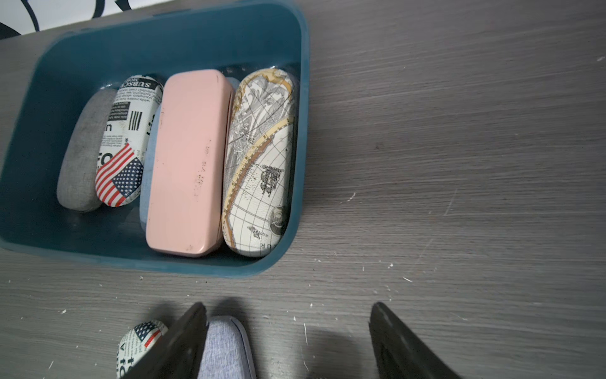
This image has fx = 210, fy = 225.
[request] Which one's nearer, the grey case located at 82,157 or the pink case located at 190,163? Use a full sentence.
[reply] Of the grey case located at 82,157 and the pink case located at 190,163, nearest the camera position is the pink case.
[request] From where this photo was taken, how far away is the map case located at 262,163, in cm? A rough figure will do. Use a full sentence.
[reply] In camera coordinates, the map case located at 262,163 has a depth of 18 centimeters.
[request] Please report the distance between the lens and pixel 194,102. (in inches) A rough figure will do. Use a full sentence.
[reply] From the lens, pixel 194,102 is about 8 inches away.
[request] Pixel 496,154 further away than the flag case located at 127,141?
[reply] No.
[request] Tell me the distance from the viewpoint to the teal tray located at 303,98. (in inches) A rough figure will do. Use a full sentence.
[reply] From where the picture was taken, the teal tray located at 303,98 is about 7 inches away.
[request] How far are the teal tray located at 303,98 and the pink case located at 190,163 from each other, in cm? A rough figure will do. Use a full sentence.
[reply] The estimated distance from the pink case located at 190,163 to the teal tray located at 303,98 is 12 centimeters.
